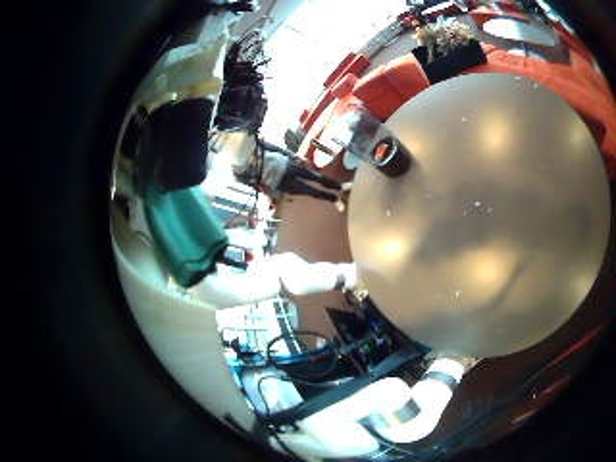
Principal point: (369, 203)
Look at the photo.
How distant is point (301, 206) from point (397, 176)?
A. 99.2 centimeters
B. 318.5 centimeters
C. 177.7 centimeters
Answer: B
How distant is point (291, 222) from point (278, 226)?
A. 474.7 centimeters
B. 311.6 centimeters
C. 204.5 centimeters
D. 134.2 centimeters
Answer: D
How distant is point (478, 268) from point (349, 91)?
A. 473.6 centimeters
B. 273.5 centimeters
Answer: B
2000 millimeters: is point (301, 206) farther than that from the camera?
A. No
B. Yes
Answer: B
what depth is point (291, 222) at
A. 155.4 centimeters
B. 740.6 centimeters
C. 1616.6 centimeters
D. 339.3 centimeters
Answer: D
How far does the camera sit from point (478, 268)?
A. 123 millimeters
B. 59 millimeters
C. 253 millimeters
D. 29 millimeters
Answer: C
